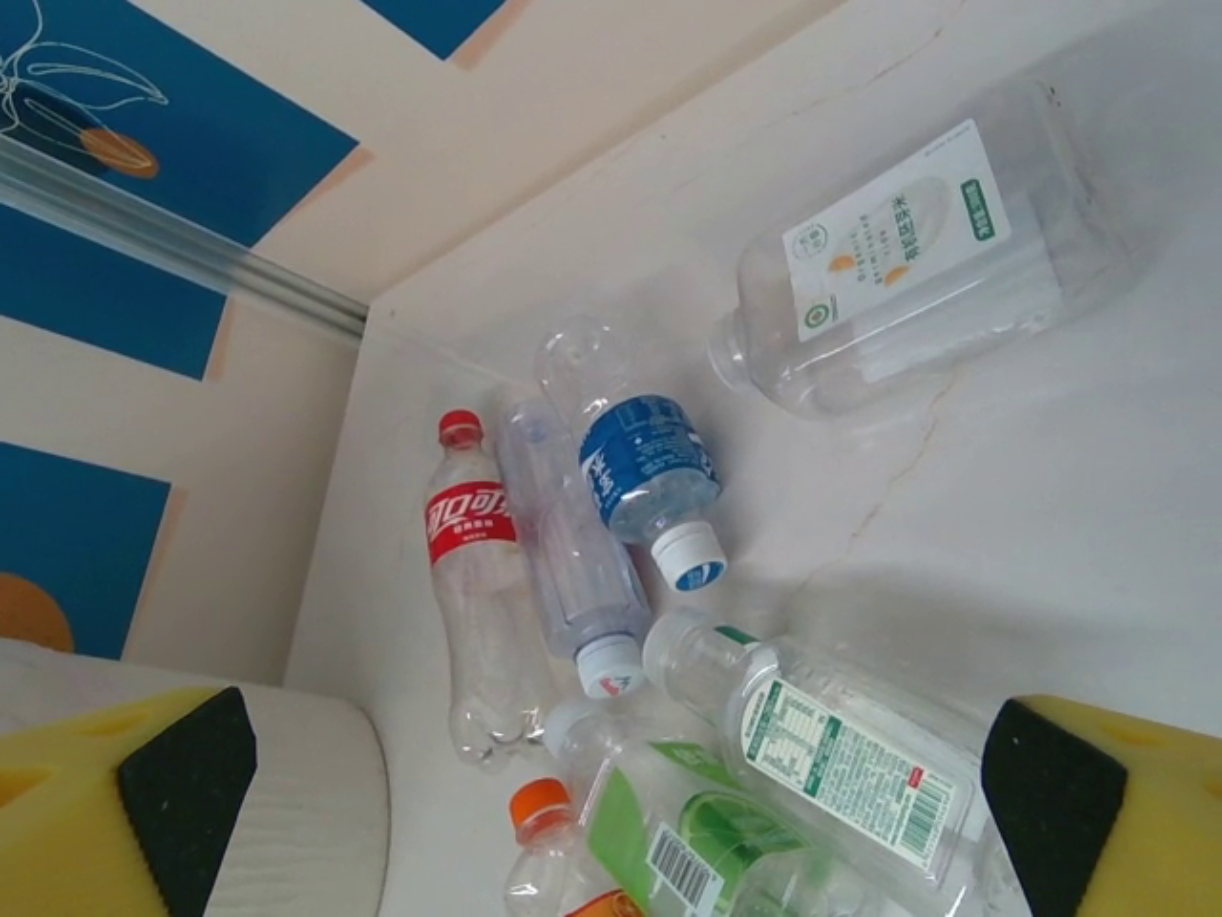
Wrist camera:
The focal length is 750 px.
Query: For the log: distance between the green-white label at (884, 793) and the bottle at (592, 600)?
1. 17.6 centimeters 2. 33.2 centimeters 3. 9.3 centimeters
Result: 1
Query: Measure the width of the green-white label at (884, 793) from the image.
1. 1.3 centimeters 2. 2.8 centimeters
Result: 2
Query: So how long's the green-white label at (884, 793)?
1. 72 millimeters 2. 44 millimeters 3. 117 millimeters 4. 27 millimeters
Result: 1
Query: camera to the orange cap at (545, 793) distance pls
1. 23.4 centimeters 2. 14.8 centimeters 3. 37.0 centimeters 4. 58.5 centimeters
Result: 3
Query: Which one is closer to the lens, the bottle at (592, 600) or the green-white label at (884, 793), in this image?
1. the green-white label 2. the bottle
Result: 1
